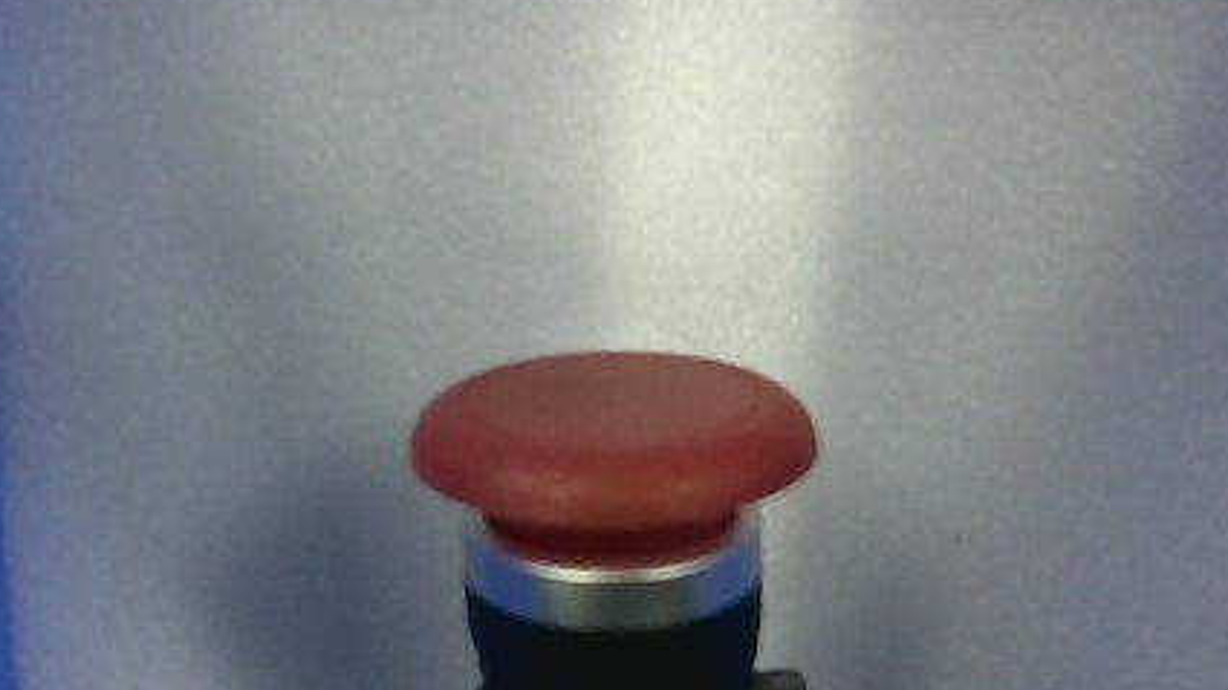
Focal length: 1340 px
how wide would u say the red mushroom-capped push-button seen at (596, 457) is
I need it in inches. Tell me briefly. Something like 1.6 inches.
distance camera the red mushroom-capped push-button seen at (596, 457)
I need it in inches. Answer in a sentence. The camera is 5.1 inches from the red mushroom-capped push-button seen at (596, 457).
